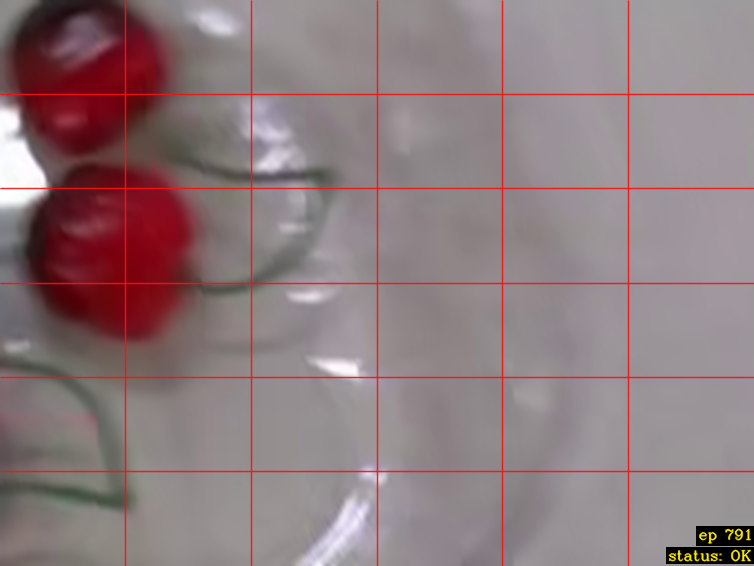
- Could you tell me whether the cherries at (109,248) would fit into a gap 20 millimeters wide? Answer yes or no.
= no
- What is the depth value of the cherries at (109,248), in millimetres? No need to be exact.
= 233
